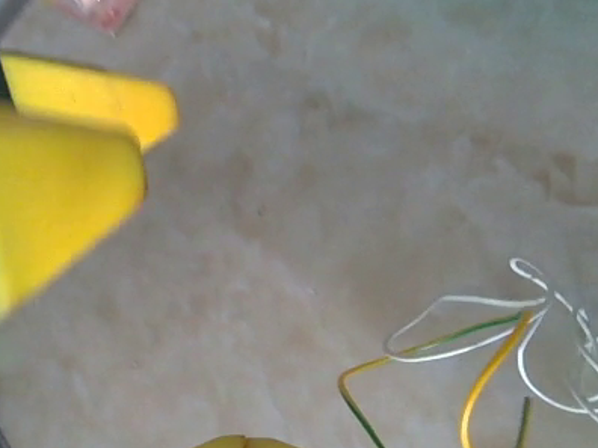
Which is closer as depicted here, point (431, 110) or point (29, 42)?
point (431, 110)

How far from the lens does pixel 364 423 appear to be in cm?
24.6

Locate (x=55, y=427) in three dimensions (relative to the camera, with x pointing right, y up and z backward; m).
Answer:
(-0.136, -0.114, -0.316)

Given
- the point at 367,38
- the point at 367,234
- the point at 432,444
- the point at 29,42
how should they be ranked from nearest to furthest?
the point at 432,444, the point at 367,234, the point at 367,38, the point at 29,42

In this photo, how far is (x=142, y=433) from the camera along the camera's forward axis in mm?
290

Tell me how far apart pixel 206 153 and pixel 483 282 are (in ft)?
0.59

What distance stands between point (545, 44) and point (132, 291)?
0.803 feet

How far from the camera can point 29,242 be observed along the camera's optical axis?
9.7cm

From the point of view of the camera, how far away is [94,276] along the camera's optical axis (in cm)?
35.1

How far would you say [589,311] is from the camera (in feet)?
0.75

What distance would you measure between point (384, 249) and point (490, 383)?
7.4 cm

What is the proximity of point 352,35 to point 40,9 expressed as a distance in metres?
0.34

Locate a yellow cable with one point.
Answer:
(465, 423)

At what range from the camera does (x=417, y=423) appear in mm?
237

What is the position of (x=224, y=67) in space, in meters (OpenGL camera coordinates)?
(-0.048, 0.099, -0.377)

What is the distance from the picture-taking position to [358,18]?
342mm

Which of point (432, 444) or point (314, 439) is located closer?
point (432, 444)

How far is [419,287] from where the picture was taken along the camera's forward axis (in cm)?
26.1
